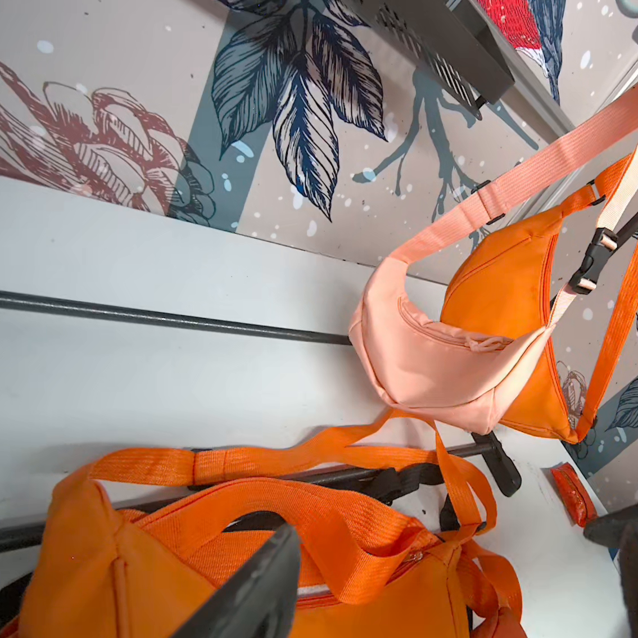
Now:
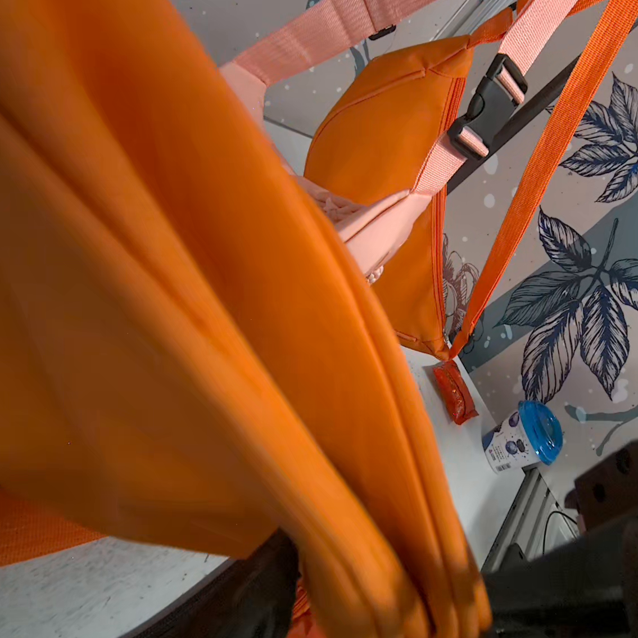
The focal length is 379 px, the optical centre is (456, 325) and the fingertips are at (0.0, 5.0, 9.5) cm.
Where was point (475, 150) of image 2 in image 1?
[587, 288]
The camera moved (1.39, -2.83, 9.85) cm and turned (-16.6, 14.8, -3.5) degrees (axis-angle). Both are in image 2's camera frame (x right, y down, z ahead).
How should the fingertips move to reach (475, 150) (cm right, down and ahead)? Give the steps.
Match in image 1: (587, 288)
Lens distortion: small, but non-square pixels can throw off triangulation
Depth ≈ 28.8 cm
Right of the camera ≈ 1.4 cm
Down from the camera ≈ -12.4 cm
From the fingertips = (right, down, depth) − fingertips = (1.4, -12.4, 28.8) − (0.0, 5.0, 9.5) = (1.4, -17.4, 19.3) cm
Between the fingers? no
